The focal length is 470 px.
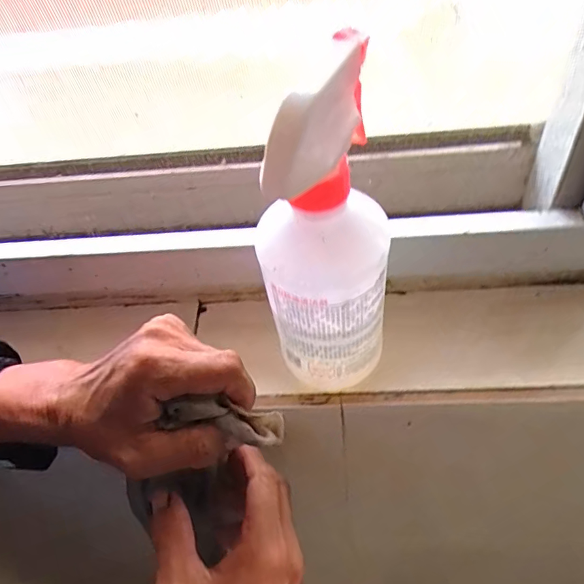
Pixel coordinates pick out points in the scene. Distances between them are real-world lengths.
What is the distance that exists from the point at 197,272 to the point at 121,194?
4.40 inches

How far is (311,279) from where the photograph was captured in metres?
0.236

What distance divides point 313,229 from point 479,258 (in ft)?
0.568

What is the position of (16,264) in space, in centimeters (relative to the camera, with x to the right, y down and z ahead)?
(-21.3, -2.1, 36.4)

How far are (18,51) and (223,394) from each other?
0.639 feet

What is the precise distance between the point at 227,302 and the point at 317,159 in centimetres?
22.1

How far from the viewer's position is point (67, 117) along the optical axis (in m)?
0.325

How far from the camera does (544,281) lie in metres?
0.363

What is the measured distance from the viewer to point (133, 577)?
3.973ft

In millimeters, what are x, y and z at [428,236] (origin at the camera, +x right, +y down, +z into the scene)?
(95, -38, 327)

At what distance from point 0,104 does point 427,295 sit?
0.321 m

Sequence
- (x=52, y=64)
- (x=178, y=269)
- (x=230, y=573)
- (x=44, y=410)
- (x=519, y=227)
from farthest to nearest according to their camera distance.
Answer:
1. (x=178, y=269)
2. (x=519, y=227)
3. (x=44, y=410)
4. (x=230, y=573)
5. (x=52, y=64)

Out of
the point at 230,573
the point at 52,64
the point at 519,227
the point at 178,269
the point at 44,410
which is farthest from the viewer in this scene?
the point at 178,269

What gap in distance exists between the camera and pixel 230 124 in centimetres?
41.1

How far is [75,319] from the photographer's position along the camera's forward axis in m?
0.411

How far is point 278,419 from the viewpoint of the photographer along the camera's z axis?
0.925ft

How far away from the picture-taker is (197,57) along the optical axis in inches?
10.64

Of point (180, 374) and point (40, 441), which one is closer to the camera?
point (180, 374)

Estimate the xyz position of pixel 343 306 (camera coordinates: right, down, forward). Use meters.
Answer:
(0.027, 0.008, 0.247)

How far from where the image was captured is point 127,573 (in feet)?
3.947

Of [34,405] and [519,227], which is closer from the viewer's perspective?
[34,405]

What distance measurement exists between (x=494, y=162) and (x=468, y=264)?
0.088 meters
